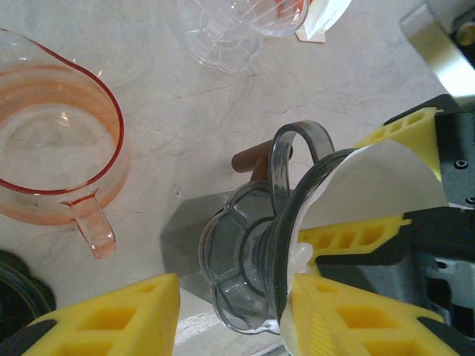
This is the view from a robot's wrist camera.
Operator: Would a right-to-left scan of this photo reach the white coffee filter seen at column 371, row 185 before the smoke-grey dripper seen at column 245, row 259?
Robot: Yes.
Operator: Starting from the middle of the photo, should the arm slide right or left to touch the white coffee filter seen at column 371, row 185?
Robot: Right.
Operator: Trimming the image upward from its lower edge, which of the smoke-grey dripper seen at column 245, row 259 or the white coffee filter seen at column 371, row 185 is the last to be trimmed off?
Robot: The white coffee filter.
Operator: If the picture were mirrored top-to-bottom, would the smoke-grey dripper seen at column 245, row 259 then sit nearer the bottom edge than the white coffee filter seen at column 371, row 185?
Robot: No.
